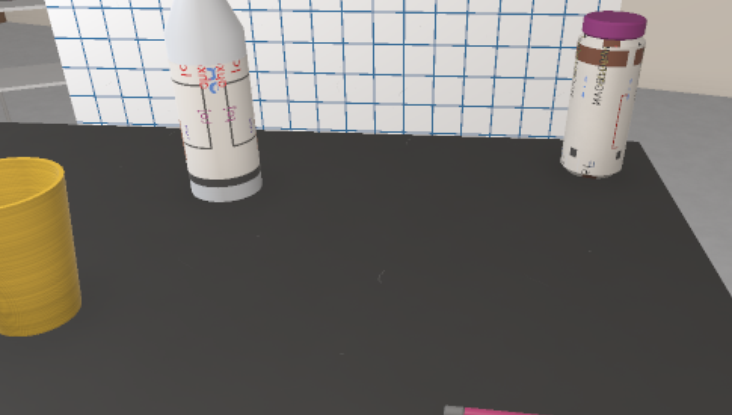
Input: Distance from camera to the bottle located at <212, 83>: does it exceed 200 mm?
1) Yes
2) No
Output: 1)
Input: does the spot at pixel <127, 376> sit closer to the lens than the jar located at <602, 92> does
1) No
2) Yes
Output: 2)
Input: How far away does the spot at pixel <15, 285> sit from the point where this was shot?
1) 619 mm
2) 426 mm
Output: 2)
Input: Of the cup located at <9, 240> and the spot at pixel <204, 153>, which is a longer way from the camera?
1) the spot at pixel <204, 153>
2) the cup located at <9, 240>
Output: 1)
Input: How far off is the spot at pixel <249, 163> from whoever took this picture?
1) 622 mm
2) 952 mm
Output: 1)
